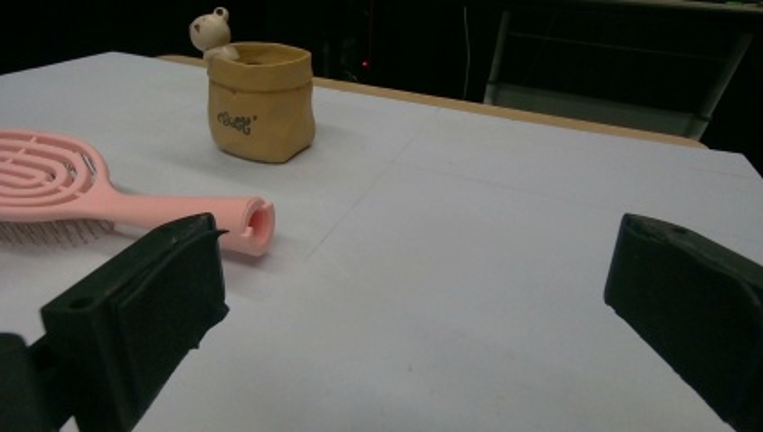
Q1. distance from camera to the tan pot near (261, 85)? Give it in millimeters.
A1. ~273 mm

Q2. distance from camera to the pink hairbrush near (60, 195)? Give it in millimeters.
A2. ~209 mm

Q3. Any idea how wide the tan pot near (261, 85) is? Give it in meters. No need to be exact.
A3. ~0.08 m

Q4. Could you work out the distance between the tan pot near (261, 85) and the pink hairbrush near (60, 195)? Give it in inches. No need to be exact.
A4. ~5 in

